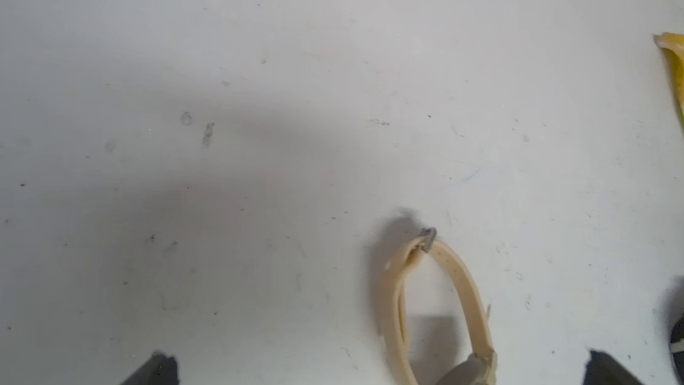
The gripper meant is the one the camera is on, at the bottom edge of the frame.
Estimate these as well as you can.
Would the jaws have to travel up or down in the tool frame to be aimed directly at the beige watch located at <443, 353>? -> down
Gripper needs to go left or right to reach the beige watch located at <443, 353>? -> right
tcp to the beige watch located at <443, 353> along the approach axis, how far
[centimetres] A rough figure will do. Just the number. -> 7
